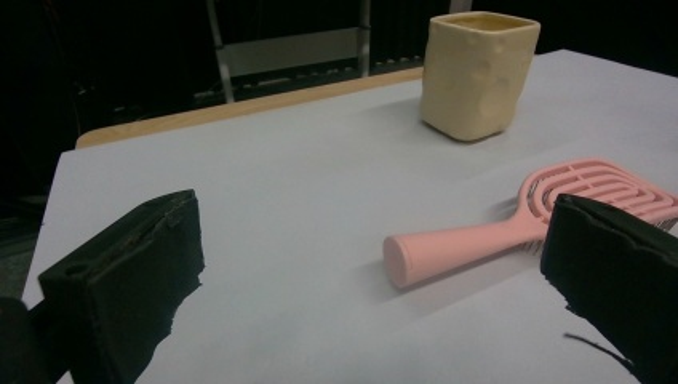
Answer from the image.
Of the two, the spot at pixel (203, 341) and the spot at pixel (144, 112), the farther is the spot at pixel (144, 112).
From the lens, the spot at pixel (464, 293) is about 21.7 centimeters away.
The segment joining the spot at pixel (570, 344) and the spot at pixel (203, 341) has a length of 20.3 centimeters.
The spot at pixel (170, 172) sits 33.1 centimeters from the camera.
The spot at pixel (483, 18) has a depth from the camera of 36.8 centimeters.
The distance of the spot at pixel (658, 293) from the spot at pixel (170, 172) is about 34.9 centimeters.
